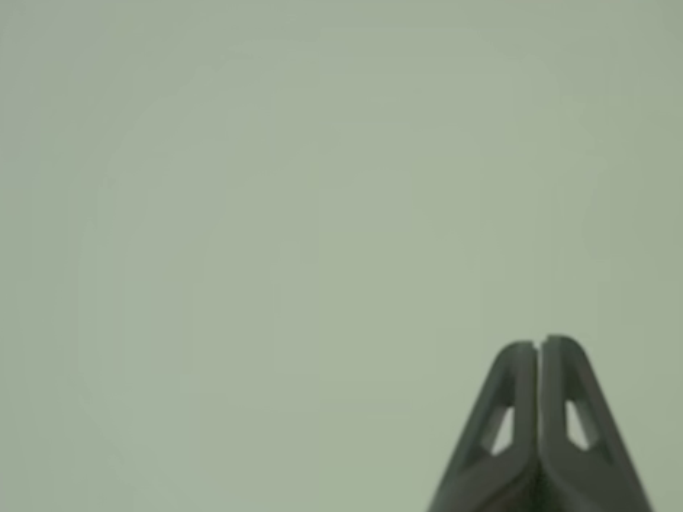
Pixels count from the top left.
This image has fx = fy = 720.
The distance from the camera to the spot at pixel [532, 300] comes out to 591 mm.
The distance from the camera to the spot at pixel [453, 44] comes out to 502 mm.
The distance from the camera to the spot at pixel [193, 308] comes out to 605 mm.
